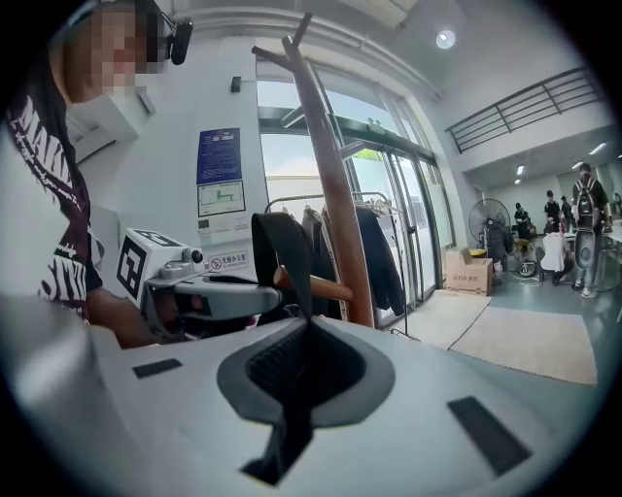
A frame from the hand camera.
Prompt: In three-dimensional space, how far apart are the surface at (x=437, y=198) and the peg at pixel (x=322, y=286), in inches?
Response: About 137.9 inches

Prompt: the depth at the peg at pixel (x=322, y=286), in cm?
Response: About 14.4 centimeters

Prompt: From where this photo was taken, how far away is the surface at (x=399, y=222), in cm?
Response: About 176.5 centimeters

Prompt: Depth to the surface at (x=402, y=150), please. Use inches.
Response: About 77.0 inches

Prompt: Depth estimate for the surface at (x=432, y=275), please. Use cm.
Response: About 209.5 centimeters

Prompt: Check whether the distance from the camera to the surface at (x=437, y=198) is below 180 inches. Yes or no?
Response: Yes

